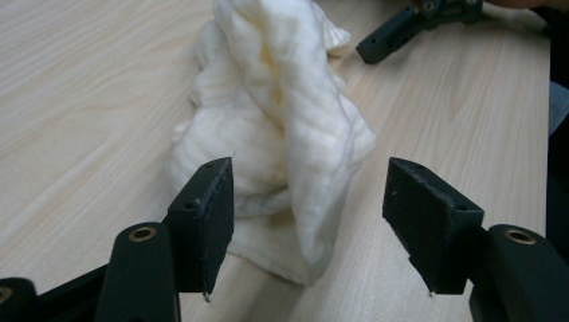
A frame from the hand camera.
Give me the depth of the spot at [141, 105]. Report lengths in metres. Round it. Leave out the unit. 0.16
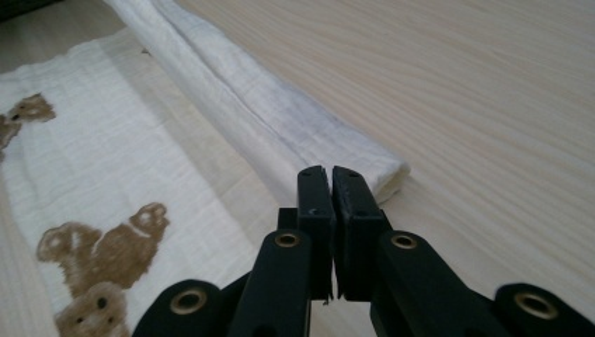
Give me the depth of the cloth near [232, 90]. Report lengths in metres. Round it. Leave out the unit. 0.21
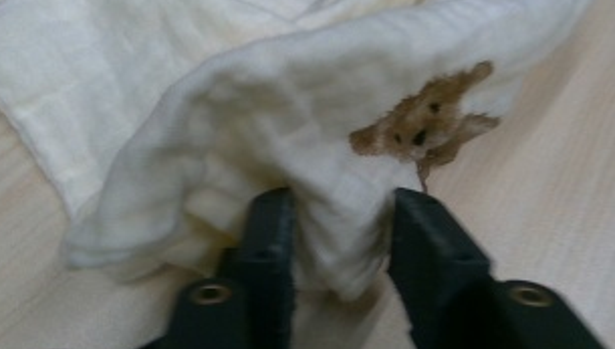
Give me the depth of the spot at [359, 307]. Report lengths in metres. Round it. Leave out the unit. 0.11
